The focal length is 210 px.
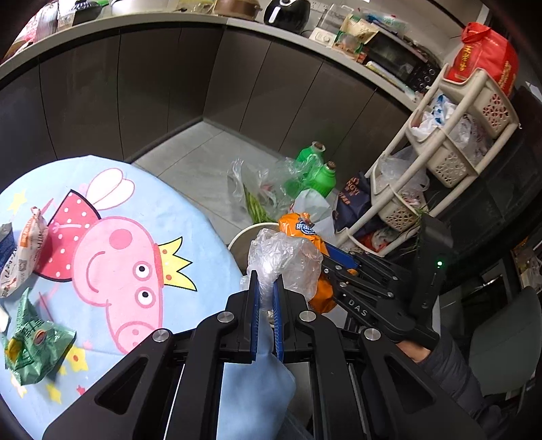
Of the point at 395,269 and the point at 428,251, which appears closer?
the point at 428,251

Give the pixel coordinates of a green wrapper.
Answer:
(29, 342)

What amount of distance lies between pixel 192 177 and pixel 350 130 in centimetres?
88.8

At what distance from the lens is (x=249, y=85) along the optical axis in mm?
1017

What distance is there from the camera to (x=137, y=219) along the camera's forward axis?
0.689 feet

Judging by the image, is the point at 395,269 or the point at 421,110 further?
the point at 421,110

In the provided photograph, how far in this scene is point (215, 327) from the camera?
72 mm

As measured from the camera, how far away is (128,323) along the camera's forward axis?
0.151 meters

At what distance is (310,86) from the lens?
2.949ft

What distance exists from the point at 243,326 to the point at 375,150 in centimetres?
120.8

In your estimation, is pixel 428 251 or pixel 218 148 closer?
pixel 428 251

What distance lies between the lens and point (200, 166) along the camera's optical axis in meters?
1.078

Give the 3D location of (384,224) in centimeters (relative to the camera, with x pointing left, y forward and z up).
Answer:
(-53.3, 82.5, 1.3)

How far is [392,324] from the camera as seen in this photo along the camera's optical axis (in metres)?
0.137

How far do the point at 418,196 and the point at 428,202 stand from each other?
8.8cm

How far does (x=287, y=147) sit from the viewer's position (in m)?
1.235

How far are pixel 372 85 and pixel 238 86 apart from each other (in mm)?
771

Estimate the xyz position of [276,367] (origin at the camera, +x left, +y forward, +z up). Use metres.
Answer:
(-0.011, 0.181, -0.145)

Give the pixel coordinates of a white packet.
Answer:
(23,254)

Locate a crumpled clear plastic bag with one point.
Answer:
(284, 260)
